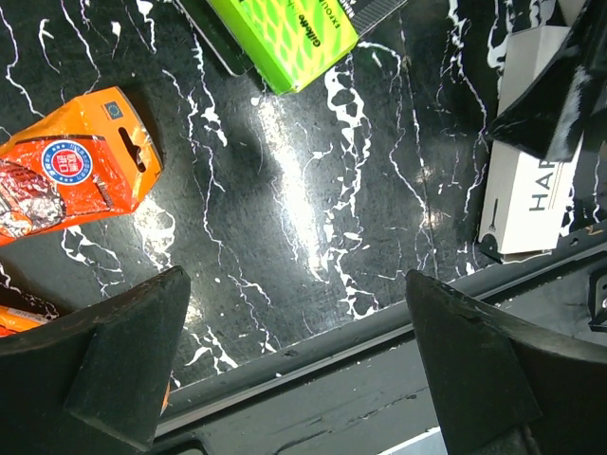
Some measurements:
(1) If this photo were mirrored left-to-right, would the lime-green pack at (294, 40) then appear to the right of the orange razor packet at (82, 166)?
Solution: No.
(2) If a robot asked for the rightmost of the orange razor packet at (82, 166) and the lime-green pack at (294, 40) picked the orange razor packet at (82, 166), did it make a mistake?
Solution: Yes.
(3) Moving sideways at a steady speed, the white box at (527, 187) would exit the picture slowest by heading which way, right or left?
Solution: Left.
